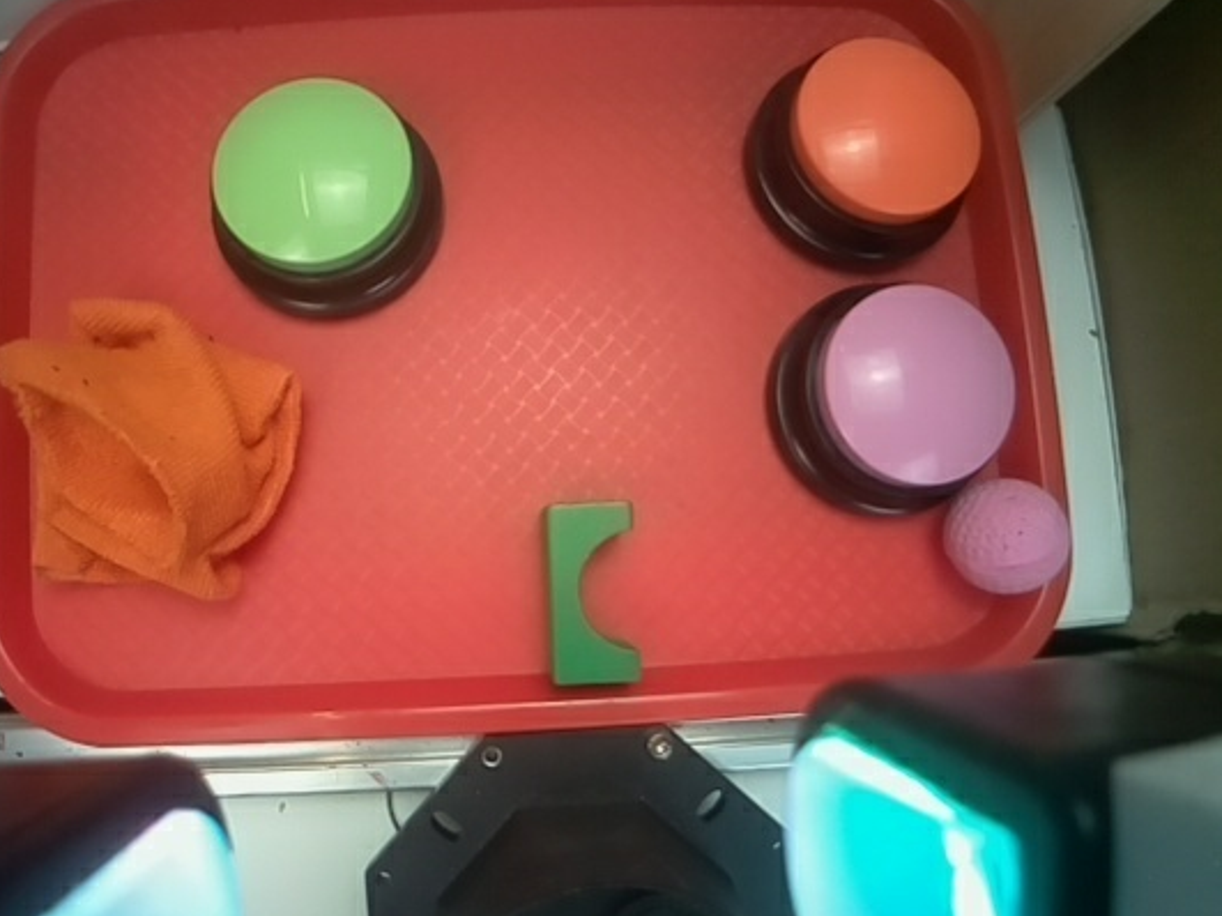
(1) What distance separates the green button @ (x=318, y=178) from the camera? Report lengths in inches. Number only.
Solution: 10.1
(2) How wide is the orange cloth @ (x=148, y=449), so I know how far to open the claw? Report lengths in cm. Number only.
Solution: 8.6
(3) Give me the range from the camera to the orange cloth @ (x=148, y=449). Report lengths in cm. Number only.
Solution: 22.2
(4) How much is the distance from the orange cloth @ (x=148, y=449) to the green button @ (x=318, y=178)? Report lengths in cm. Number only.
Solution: 11.1
